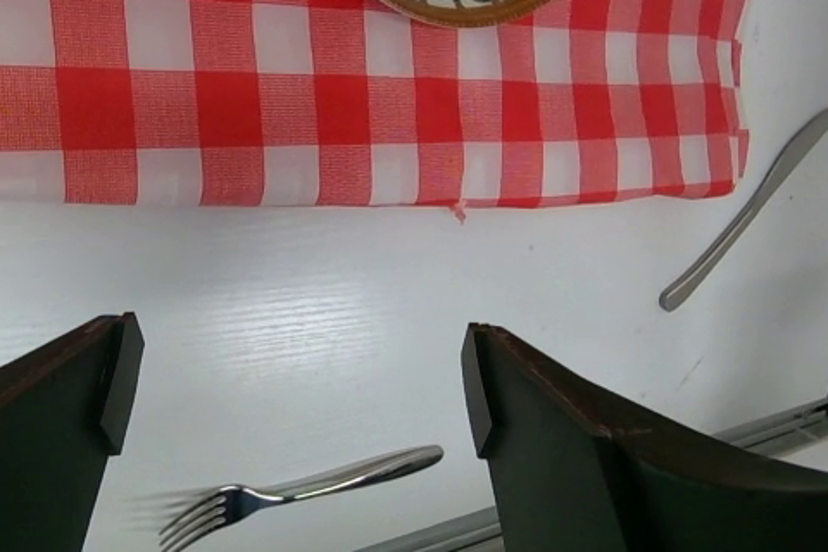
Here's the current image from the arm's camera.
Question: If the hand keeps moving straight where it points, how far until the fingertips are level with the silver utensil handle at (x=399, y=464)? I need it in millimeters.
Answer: 93 millimeters.

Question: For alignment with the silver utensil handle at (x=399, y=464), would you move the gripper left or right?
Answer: Right.

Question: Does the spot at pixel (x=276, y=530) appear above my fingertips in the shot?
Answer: No.

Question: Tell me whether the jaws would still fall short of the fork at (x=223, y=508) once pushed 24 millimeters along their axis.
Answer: Yes.

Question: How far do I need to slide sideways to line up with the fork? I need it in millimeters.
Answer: 52 millimeters left.

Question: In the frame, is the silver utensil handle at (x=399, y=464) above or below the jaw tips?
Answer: Below.

